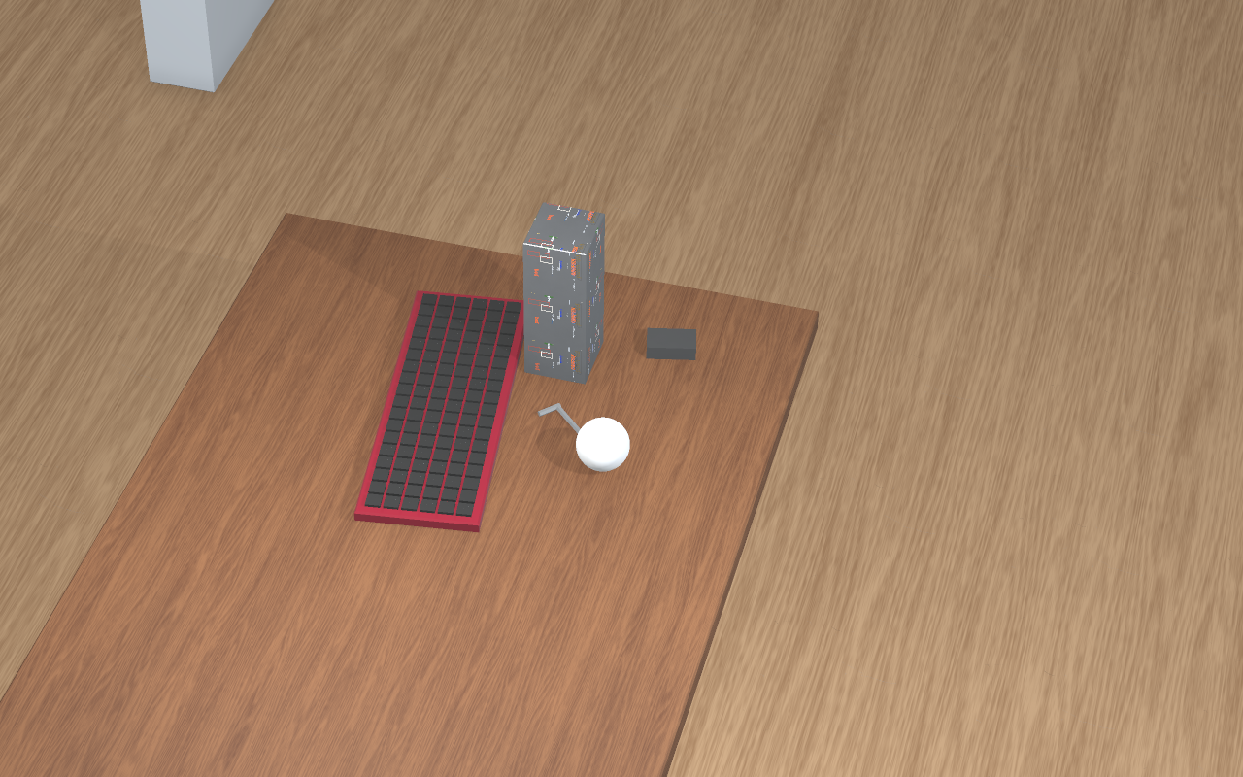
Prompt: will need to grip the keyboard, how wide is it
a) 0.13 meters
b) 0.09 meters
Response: a

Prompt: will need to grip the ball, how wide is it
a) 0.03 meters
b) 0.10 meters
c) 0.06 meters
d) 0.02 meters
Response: c

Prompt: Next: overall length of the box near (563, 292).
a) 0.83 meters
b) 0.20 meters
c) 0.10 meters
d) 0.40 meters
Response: b

